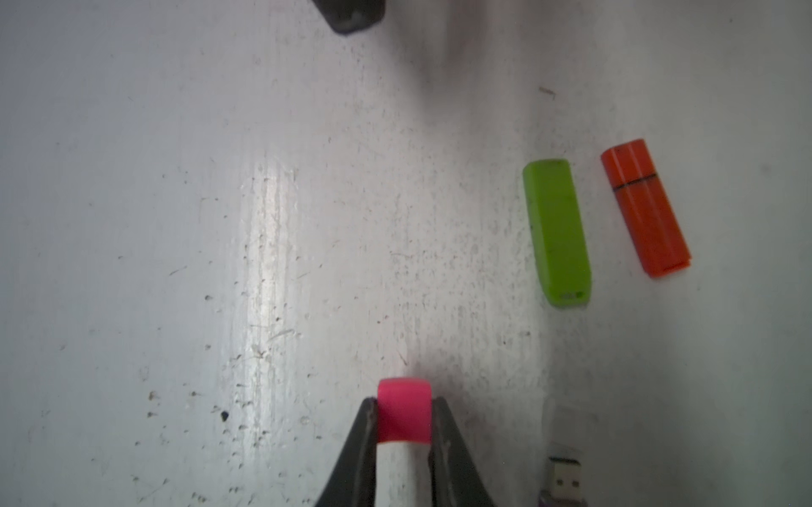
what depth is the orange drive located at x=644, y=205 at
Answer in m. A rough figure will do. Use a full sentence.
Seen from the camera, the orange drive located at x=644, y=205 lies at a depth of 0.12 meters.

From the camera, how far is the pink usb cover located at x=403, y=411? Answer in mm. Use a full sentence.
Seen from the camera, the pink usb cover located at x=403, y=411 lies at a depth of 90 millimeters.

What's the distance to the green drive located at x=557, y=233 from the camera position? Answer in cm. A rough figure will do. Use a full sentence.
Looking through the camera, the green drive located at x=557, y=233 is about 12 centimeters away.

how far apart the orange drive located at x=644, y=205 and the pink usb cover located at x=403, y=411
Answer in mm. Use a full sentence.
The real-world distance between the orange drive located at x=644, y=205 and the pink usb cover located at x=403, y=411 is approximately 126 millimeters.

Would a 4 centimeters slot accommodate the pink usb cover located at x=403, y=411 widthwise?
yes

